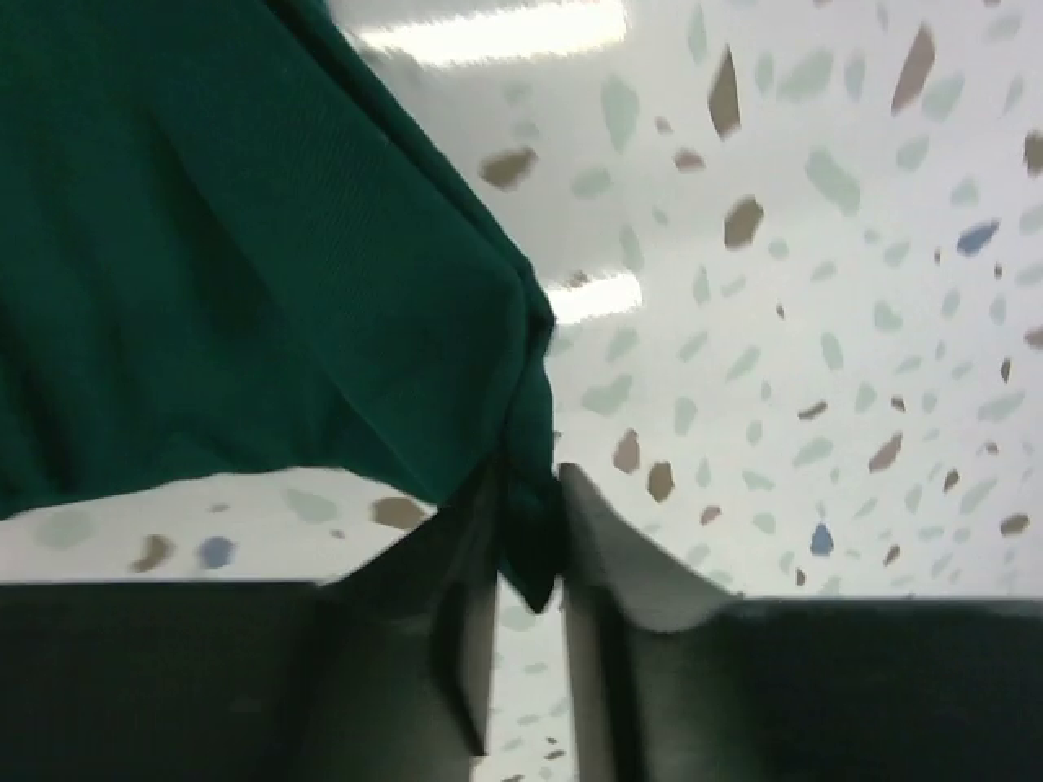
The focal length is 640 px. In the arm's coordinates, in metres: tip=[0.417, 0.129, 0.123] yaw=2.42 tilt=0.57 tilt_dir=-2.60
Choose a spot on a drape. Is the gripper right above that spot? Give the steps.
Drape: at (525, 525)
Going straight down, the gripper lands at: (528, 478)
Error right in the image ≈ -0.005 m
Error up in the image ≈ 0.001 m
Image right, in the arm's axes = (cos(yaw), sin(yaw)) = (cos(2.42), sin(2.42)) = (-0.751, 0.661)
Image up, in the arm's axes = (-sin(yaw), cos(yaw)) = (-0.661, -0.751)
Move = error right · image right + error up · image up = -0.005 · (-0.751, 0.661) + 0.001 · (-0.661, -0.751) = (0.003, -0.004) m
Goal = tip + move = (0.417, 0.129) + (0.003, -0.004) = (0.420, 0.125) m
Distance to move = √(0.003² + (-0.004)²) = 0.005 m
Lined up (within 0.02 m)? 0.005 < 0.02, so yes
